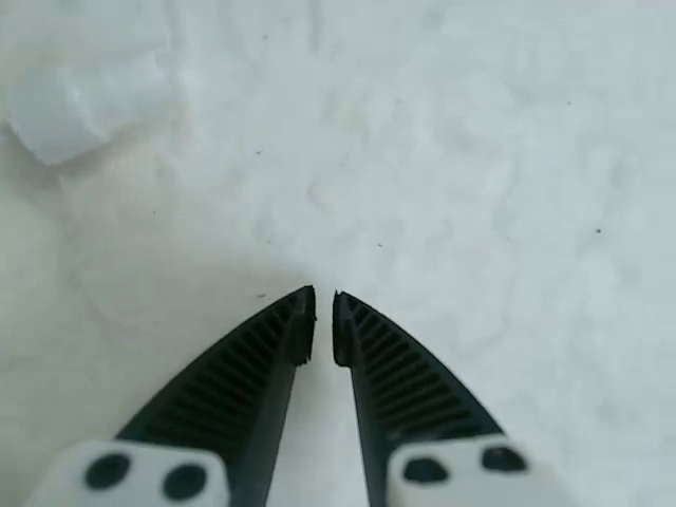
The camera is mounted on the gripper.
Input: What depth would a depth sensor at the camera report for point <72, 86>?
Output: 11.9 cm
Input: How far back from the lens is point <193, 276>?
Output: 13.7 cm
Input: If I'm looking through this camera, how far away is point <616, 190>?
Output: 14.4 cm
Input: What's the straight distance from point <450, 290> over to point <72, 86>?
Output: 11.4 cm
